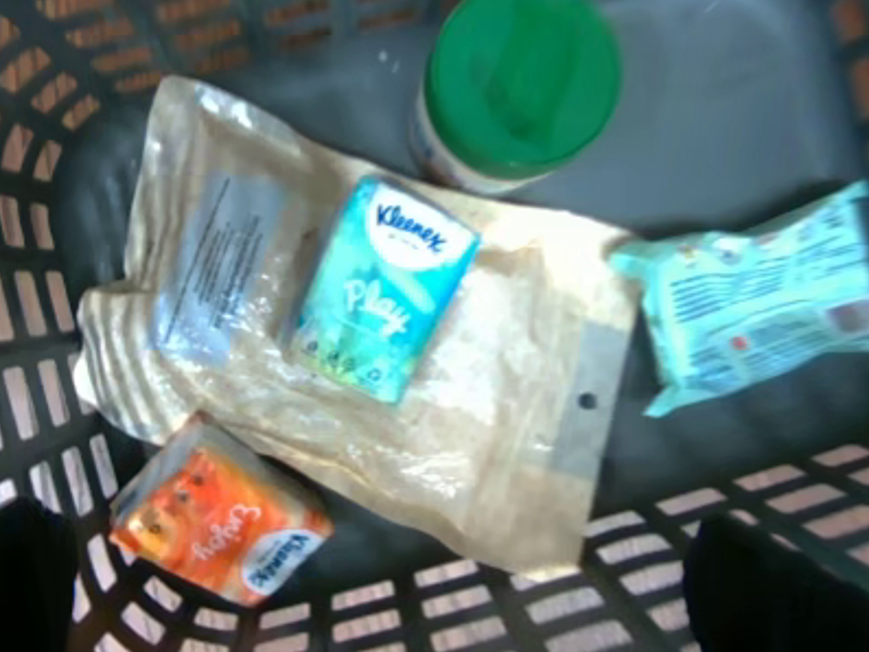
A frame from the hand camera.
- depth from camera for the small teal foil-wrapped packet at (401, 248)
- About 10.3 in from the camera.
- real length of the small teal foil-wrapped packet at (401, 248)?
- 2.9 in.
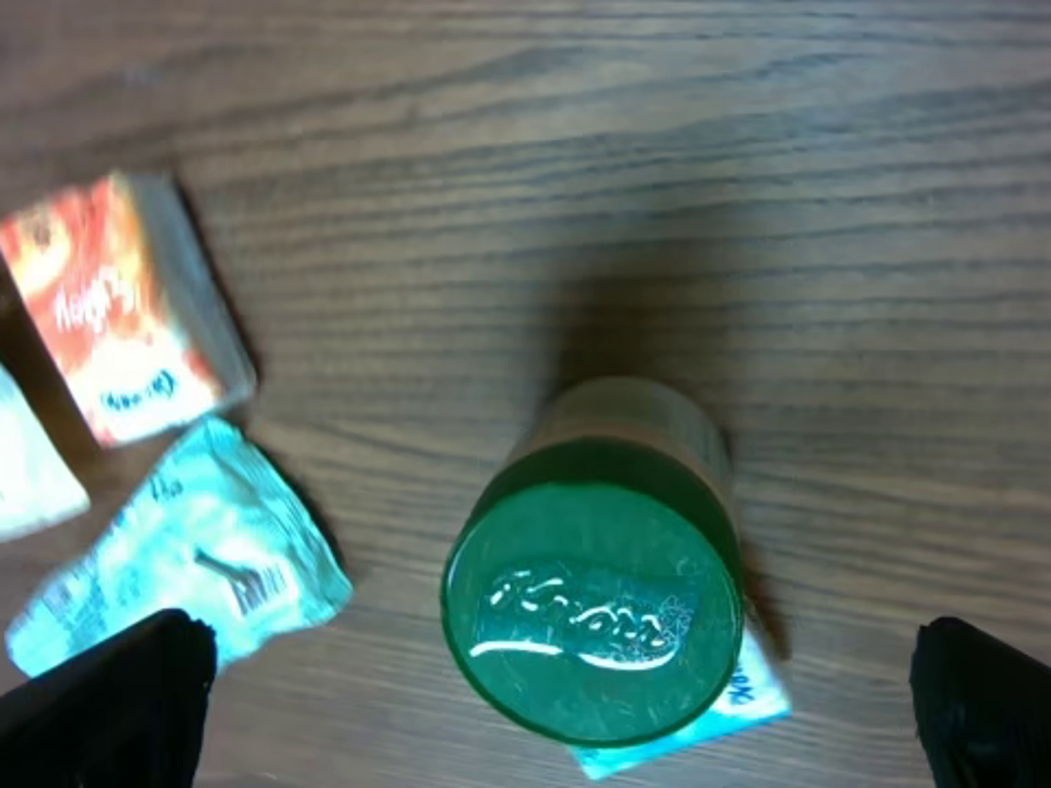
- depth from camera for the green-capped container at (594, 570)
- About 5.3 in from the camera.
